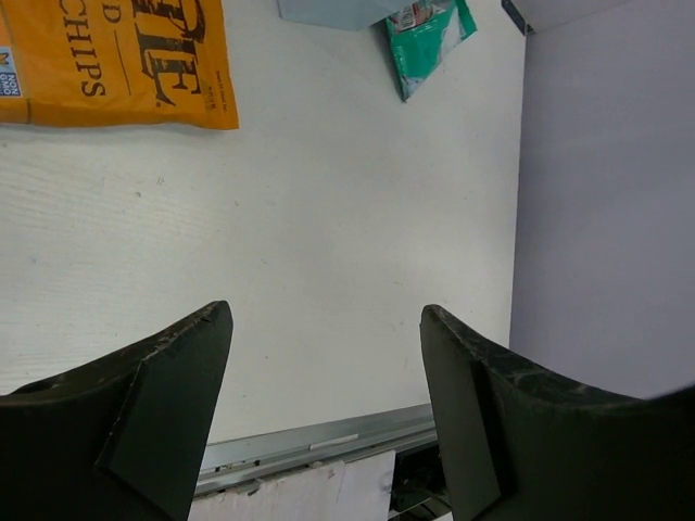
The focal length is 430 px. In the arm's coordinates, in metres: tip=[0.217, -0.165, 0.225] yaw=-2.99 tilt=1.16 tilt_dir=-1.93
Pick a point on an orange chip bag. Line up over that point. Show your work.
Orange chip bag: pixel (85, 62)
Where the gripper would land: (104, 296)
Error right in the image ≈ -0.029 m
Error up in the image ≈ 0.138 m
Image right, in the arm's axes = (cos(yaw), sin(yaw)) = (cos(-2.99), sin(-2.99)) = (-0.989, -0.151)
Image up, in the arm's axes = (-sin(yaw), cos(yaw)) = (0.151, -0.989)
Move = error right * image right + error up * image up = -0.029 * (-0.989, -0.151) + 0.138 * (0.151, -0.989) = (0.050, -0.132) m
Target = tip + move = (0.217, -0.165) + (0.050, -0.132) = (0.267, -0.297) m
Length of the move = sqrt(0.050^2 + (-0.132)^2) = 0.141 m
Lined up before moving (within 0.02 m)? 0.141 >= 0.02, so no
